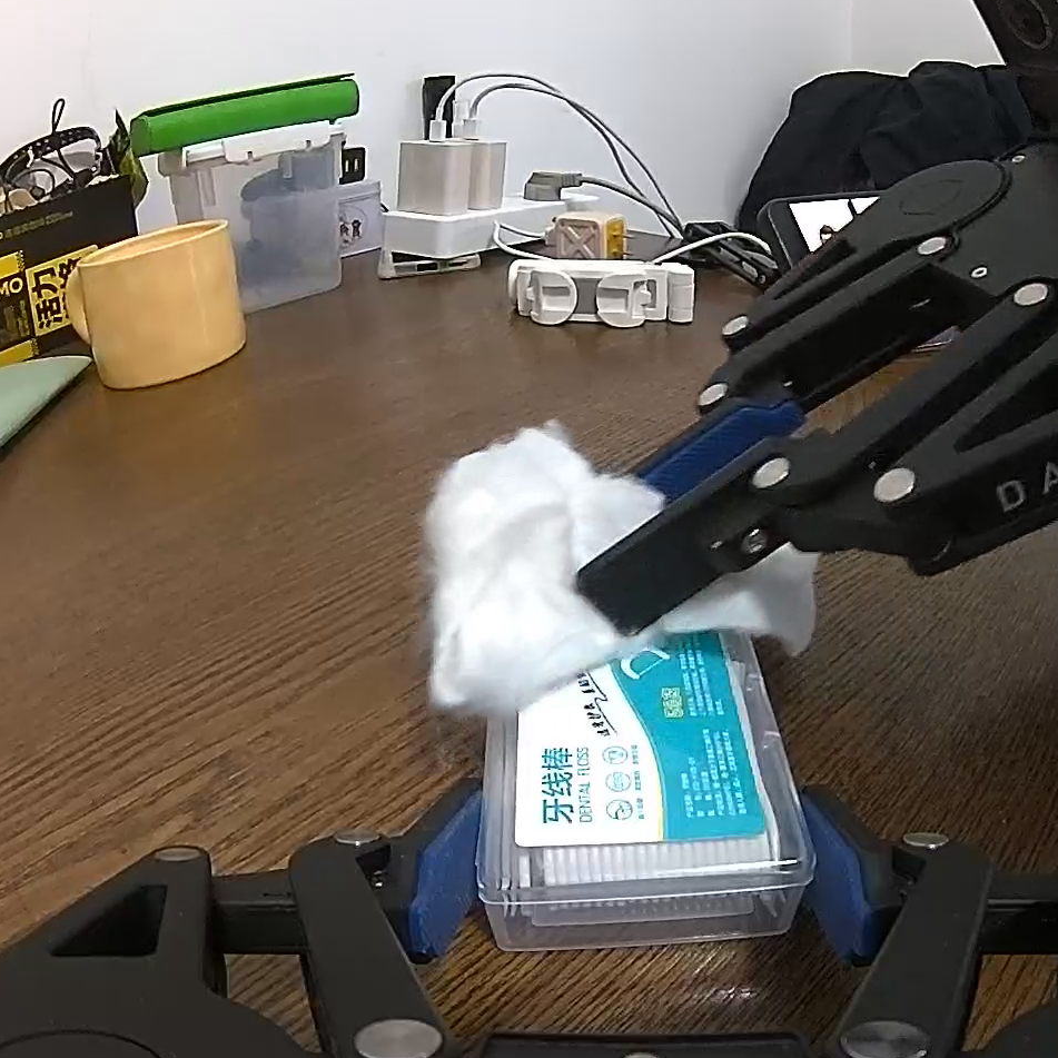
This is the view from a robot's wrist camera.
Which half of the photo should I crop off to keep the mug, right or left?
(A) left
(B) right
B
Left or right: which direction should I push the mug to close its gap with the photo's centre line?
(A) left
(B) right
B
